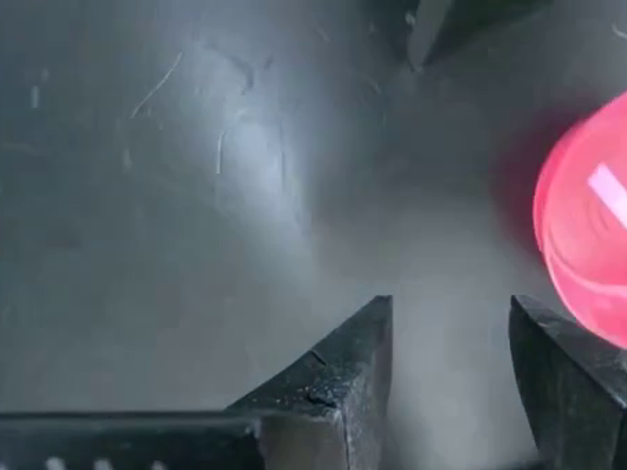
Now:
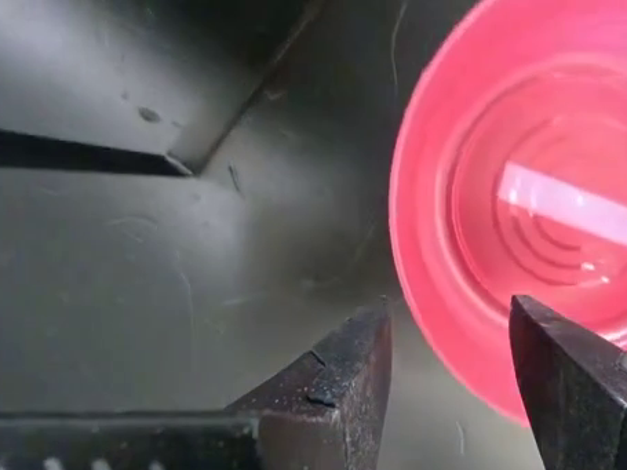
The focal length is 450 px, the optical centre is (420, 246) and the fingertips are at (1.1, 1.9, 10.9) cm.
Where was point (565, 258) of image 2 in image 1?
[603, 234]
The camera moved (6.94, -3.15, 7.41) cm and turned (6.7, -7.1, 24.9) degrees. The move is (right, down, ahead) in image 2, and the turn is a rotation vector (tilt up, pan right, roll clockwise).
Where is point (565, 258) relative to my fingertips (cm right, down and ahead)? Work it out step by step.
Match in image 1: (603, 234)
Lens distortion: small
Without the rotation = (603, 234) rotated by (-6.7, 7.1, -24.9) degrees = (656, 193)
Disparity in x = 656 - 565 = 91 px
Pixels from centre = 656 - 420 = 236 px
Depth = (focal length × move right - pixels from centre × move ahead) / disparity = (450 × 6.94 - 236 × 7.41) / 91 = (3123 - 1748.76) / 91 = 1374.24 / 91 = 15.1 cm
Right of the camera = (x - centre x) × depth / focal length = (565 - 420) × 15.1 / 450 = 4.9 cm
Down from the camera = (y - centre y) × depth / focal length = (258 - 246) × 15.1 / 450 = 0.4 cm
From the fingertips = (right, down, depth) - fingertips = (4.9, 0.4, 15.1) - (1.1, 1.9, 10.9) = (3.8, -1.5, 4.2) cm
Between the fingers? no
